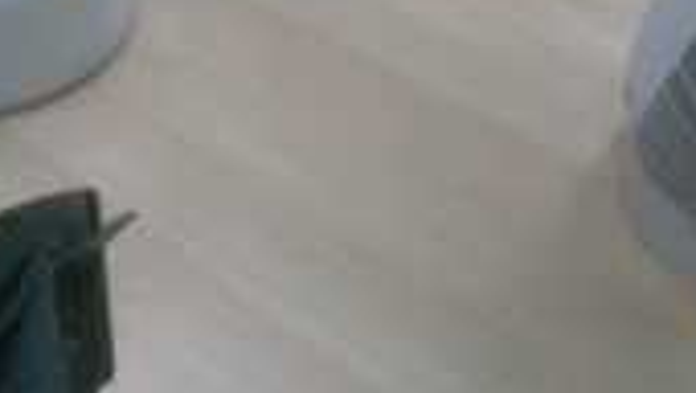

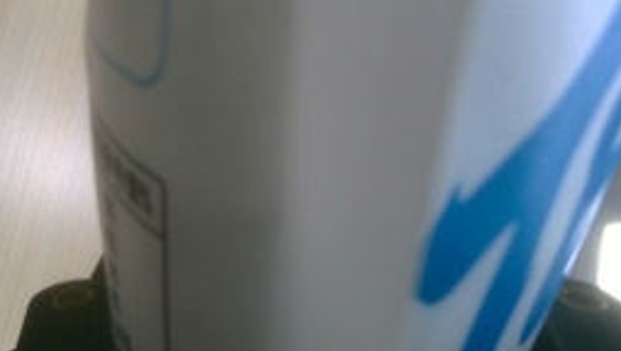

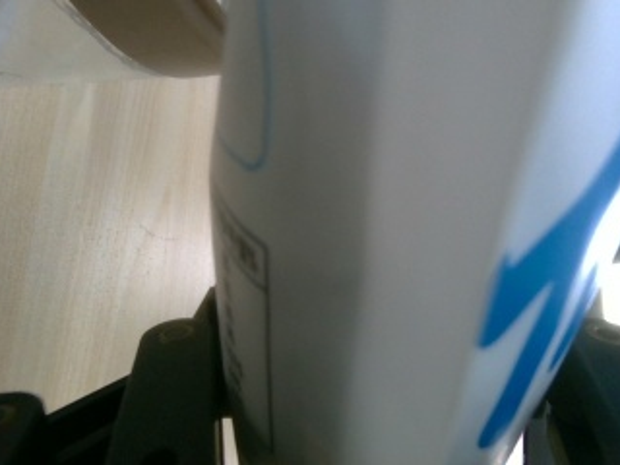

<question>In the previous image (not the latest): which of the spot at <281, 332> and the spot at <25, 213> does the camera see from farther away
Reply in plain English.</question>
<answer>The spot at <25, 213> is the more distant one.</answer>
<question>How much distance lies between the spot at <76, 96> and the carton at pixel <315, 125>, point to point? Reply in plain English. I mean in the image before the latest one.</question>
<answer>It's about 27.3 cm.</answer>
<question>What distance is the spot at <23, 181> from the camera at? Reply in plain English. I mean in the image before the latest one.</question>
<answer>Estimated at 24.0 cm.</answer>
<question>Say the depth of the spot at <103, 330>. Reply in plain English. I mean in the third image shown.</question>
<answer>Around 17.4 cm.</answer>
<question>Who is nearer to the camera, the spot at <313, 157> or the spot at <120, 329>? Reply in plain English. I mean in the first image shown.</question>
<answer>The spot at <120, 329>.</answer>
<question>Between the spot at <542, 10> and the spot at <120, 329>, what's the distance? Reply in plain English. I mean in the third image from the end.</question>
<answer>Straight line: 15.2 cm.</answer>
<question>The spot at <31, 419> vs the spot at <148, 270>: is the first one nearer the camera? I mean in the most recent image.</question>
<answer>yes</answer>
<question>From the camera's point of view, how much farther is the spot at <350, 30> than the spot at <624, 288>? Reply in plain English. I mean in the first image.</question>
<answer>6.2 cm behind.</answer>
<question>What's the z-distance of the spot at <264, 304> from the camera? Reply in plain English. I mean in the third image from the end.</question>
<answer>Roughly 18.7 cm.</answer>
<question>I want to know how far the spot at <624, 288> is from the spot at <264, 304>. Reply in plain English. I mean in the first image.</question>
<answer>About 7.6 cm apart.</answer>
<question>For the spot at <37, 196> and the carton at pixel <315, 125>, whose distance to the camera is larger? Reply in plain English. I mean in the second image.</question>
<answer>The more distant is the spot at <37, 196>.</answer>
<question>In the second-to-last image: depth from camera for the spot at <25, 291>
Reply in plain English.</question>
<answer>The depth is 26.9 cm.</answer>
